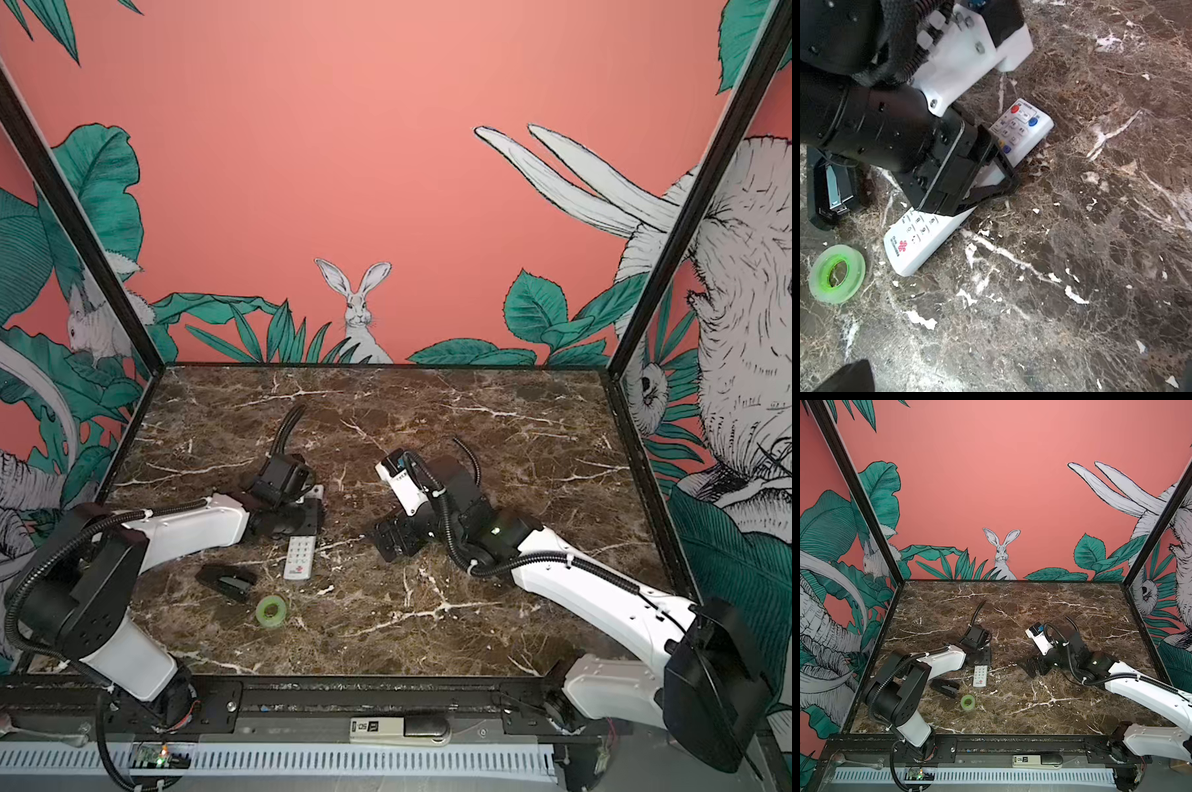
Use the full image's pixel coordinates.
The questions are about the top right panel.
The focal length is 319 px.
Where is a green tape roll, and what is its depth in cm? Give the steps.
Pixel: (837, 273)
Edges: (813, 265), (862, 284)
Size in pixels = √((862 − 813)² + (284 − 265)²) = 53 px
True size ≈ 5.3 cm
Depth = focal length × true size ÷ size in pixels = 319 × 5.3 ÷ 53 = 31.9 cm
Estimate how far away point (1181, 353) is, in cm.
23.1
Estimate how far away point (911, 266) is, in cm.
28.3
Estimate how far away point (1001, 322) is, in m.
0.265
